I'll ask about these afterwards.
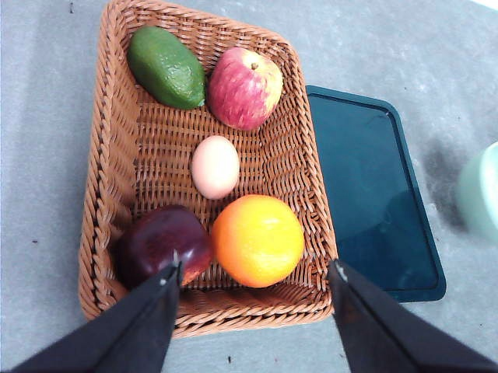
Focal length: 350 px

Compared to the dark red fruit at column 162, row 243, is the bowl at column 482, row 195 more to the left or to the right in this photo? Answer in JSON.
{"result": "right"}
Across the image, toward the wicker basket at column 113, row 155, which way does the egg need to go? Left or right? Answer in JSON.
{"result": "left"}
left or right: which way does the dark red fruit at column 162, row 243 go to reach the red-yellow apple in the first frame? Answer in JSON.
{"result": "right"}
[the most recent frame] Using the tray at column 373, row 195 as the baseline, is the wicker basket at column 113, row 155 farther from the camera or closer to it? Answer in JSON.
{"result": "closer"}
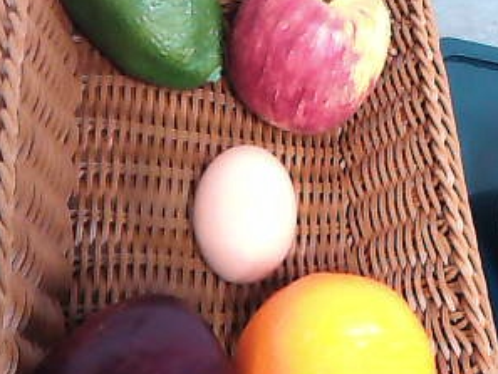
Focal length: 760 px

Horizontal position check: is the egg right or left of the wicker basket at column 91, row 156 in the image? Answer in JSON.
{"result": "right"}
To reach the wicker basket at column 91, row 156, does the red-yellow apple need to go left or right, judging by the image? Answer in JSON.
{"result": "left"}
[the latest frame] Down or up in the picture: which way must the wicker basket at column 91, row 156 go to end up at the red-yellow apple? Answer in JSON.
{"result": "up"}
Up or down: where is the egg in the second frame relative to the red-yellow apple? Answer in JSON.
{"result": "down"}
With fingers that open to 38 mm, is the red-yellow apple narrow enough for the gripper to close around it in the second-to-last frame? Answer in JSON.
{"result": false}
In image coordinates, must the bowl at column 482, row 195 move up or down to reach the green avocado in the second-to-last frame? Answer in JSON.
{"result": "up"}
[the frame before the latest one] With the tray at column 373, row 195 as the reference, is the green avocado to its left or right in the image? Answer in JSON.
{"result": "left"}
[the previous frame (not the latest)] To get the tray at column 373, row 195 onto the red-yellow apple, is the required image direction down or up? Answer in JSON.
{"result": "up"}
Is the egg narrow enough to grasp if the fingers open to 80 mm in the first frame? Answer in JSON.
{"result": true}
